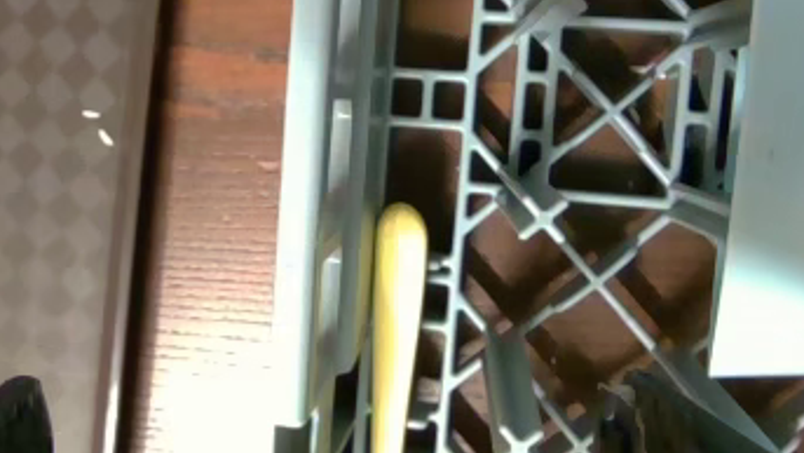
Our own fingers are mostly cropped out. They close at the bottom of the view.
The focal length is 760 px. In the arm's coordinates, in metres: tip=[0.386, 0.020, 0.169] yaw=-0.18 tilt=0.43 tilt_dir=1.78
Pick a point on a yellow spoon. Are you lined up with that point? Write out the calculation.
Yellow spoon: at (409, 233)
Where the gripper would land: (398, 256)
Gap right in the picture ~ 0.003 m
Gap up in the picture ~ 0.008 m
Picture right, in the arm's axes = (cos(yaw), sin(yaw)) = (cos(-0.18), sin(-0.18)) = (0.984, -0.179)
Picture up, in the arm's axes = (-sin(yaw), cos(yaw)) = (0.179, 0.984)
Move = gap right * picture right + gap up * picture up = 0.003 * (0.984, -0.179) + 0.008 * (0.179, 0.984) = (0.004, 0.007) m
New position = tip + move = (0.386, 0.020) + (0.004, 0.007) = (0.390, 0.027) m
Length of the move = sqrt(0.004**2 + 0.007**2) = 0.008 m
Lined up (within 0.02 m)? 0.008 < 0.02, so yes
